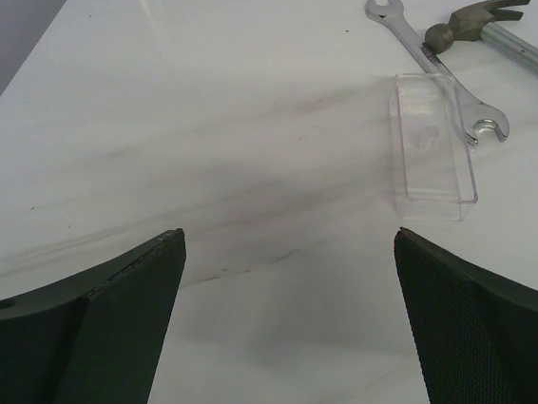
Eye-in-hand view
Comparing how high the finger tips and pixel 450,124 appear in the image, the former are lower.
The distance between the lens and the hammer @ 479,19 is 26 centimeters.
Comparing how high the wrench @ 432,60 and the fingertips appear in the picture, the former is higher.
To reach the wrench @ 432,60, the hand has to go right.
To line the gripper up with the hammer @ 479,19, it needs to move 14 centimeters to the right.
